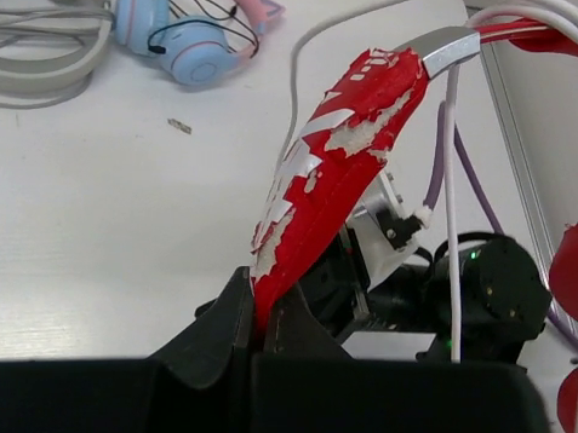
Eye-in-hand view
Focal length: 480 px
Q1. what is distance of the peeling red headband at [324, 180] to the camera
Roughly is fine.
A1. 10 centimetres

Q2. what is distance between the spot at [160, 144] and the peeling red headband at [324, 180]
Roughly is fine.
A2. 49 centimetres

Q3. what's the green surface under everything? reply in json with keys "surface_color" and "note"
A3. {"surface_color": "white", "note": "the surface is white, not green"}

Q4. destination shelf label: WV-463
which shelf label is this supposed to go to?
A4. WV-463

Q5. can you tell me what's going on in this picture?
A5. a black gripper is holding a worn, flaking band over a white surface, with headphones, cables and some black robot-like hardware around it.

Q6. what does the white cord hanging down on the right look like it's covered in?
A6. plastic or rubber

